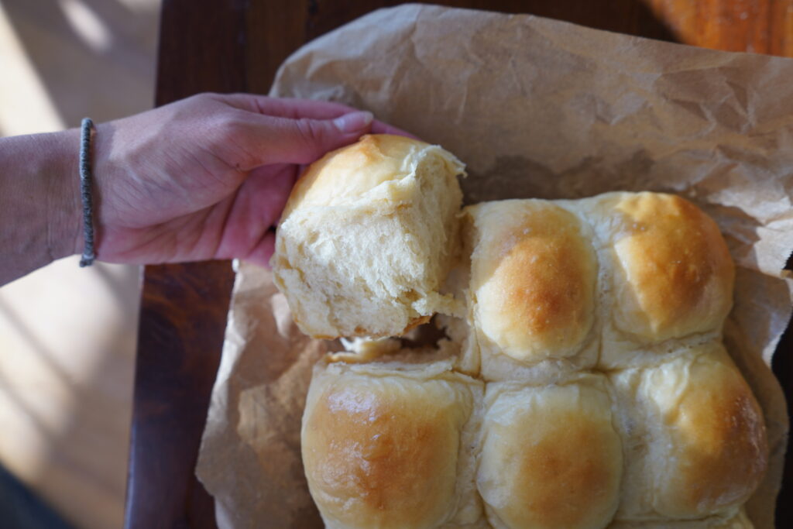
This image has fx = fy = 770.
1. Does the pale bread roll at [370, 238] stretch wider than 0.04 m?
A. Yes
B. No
A.
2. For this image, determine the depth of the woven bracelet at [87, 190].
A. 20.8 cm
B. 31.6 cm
B.
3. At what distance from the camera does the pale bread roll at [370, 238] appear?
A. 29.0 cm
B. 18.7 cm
A.
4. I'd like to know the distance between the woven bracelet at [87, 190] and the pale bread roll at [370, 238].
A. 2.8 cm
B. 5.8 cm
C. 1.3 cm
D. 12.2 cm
D.
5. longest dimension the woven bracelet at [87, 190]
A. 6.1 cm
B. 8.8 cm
A.
